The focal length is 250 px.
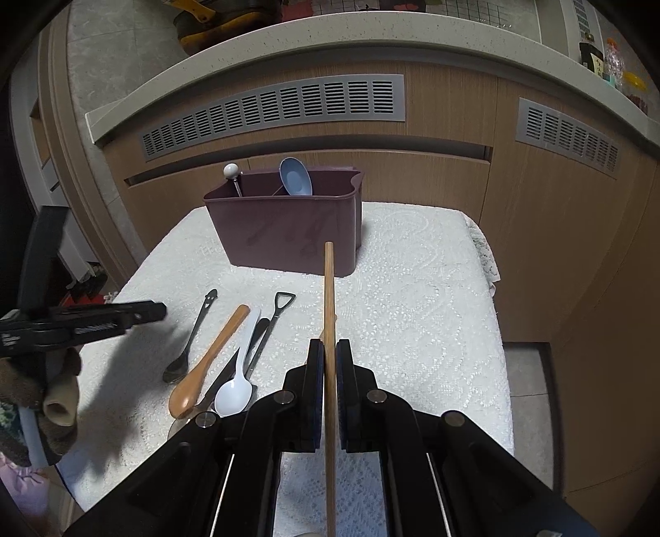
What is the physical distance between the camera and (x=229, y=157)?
44.4 centimetres

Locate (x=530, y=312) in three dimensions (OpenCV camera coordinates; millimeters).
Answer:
(545, 88, 522)

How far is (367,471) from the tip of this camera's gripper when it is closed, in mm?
112

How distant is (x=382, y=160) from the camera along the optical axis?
0.383 metres

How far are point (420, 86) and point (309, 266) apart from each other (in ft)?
1.044

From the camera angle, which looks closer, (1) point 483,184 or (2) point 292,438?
(2) point 292,438

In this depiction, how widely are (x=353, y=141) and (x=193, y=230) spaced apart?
13.21 inches

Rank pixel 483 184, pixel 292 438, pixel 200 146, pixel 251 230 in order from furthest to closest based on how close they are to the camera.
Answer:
pixel 200 146 → pixel 483 184 → pixel 251 230 → pixel 292 438

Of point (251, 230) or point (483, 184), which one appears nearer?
point (251, 230)

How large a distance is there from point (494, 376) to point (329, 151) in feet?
1.323

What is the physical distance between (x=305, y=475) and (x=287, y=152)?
0.467 meters

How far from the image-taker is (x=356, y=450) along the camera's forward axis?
6.5cm

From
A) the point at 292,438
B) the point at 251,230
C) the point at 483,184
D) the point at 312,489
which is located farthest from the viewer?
the point at 483,184

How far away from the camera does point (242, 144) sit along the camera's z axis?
409mm

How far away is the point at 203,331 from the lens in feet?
0.853

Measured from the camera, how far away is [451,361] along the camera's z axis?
20.7 cm

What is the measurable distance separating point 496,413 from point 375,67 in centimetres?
45.2

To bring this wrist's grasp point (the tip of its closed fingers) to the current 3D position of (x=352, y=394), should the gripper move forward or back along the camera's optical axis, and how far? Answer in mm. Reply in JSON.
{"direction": "back", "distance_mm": 52}

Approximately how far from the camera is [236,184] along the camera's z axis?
318 millimetres

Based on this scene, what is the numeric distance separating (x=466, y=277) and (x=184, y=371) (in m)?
0.340

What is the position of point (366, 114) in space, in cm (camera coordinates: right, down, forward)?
(6.0, -25.9, 33.4)

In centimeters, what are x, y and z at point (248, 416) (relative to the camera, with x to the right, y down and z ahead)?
(-2.4, 4.0, 6.5)

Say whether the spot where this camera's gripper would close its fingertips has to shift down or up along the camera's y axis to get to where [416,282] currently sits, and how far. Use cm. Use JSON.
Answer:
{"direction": "up", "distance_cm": 3.4}

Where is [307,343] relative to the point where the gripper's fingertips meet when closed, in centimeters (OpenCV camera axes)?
(-2.2, 2.4, 11.1)

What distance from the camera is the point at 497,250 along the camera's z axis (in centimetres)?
43.6

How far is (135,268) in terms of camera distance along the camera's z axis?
0.659 meters
